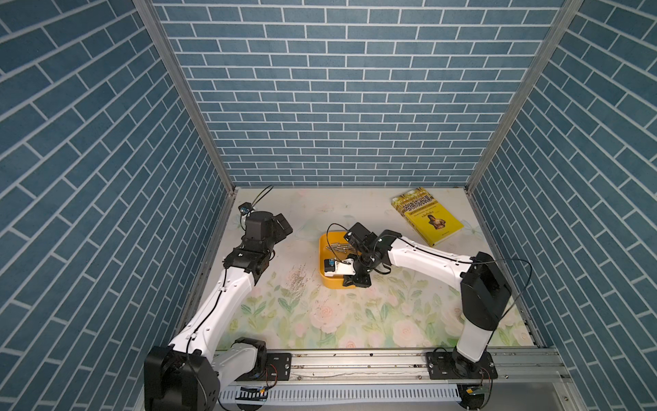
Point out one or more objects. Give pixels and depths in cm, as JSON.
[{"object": "aluminium mounting rail", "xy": [362, 366], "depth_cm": 76.6}]
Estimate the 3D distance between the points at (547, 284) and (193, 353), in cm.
99.2
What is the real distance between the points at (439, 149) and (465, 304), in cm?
78.9
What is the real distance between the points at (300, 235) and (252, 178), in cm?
40.6
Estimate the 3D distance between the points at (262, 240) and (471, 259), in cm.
46.1
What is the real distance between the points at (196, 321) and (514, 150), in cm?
114.4
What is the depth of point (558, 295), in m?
0.77
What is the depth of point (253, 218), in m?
0.60
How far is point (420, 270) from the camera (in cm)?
56.8
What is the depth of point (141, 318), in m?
0.71
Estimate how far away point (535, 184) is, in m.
0.86
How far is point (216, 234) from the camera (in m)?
1.12
